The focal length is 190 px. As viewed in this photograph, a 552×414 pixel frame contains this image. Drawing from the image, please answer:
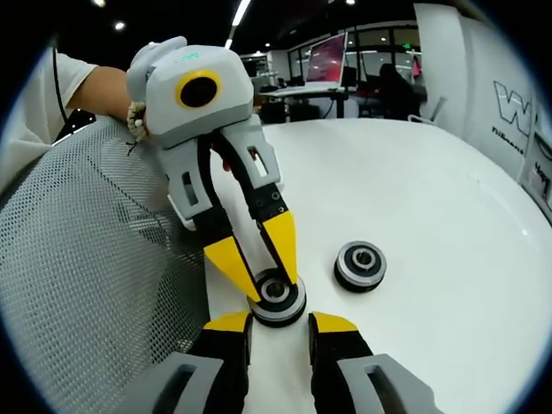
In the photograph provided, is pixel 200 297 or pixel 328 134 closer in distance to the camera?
pixel 200 297

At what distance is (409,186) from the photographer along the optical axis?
0.240 m

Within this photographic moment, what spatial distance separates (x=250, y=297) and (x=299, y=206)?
0.129 metres

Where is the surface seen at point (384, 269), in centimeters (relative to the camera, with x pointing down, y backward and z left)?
(4.7, -12.2, -8.4)

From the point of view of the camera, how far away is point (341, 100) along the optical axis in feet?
2.167

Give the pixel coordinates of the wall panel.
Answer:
[511,107]

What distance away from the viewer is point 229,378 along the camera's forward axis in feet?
0.150

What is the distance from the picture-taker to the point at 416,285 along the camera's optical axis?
12.0 centimetres

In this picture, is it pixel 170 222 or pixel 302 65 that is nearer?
pixel 170 222

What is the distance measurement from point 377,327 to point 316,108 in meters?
2.506

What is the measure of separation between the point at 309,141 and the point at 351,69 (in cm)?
259.8

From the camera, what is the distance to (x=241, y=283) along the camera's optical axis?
0.367 feet

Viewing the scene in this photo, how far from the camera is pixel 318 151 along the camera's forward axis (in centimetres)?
35.0

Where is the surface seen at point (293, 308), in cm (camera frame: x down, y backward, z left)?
(6.6, -11.0, -1.1)

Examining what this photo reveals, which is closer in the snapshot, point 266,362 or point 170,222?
point 266,362

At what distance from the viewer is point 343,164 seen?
0.299 m

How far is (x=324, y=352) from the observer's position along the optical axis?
2.39 inches

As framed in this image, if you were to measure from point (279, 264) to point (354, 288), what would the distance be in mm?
61
